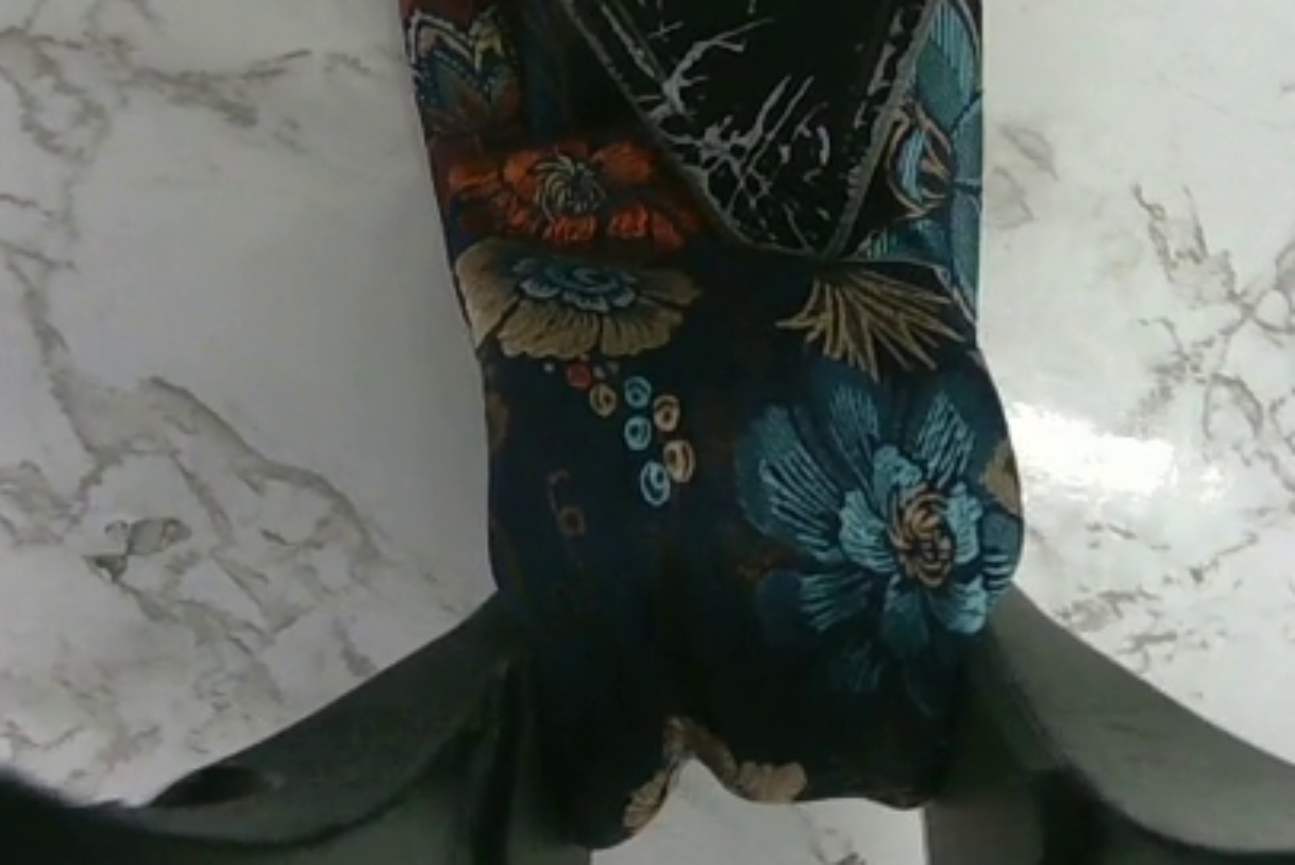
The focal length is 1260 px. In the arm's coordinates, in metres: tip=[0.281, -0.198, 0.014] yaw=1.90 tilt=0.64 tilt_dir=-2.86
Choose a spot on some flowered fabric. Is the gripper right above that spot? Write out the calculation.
Flowered fabric: at (751, 505)
Spot straight below the gripper: (760, 547)
Gap right in the picture ≈ -0.001 m
Gap up in the picture ≈ 0.019 m
Picture right, in the arm's axes = (cos(yaw), sin(yaw)) = (cos(1.90), sin(1.90)) = (-0.323, 0.946)
Picture up, in the arm's axes = (-sin(yaw), cos(yaw)) = (-0.946, -0.323)
Move = gap right × picture right + gap up × picture up = -0.001 × (-0.323, 0.946) + 0.019 × (-0.946, -0.323) = (-0.018, -0.007) m
Goal = tip + move = (0.281, -0.198) + (-0.018, -0.007) = (0.263, -0.205) m
Length of the move = √((-0.018)² + (-0.007)²) = 0.019 m
Lined up (within 0.02 m)? 0.019 < 0.02, so yes
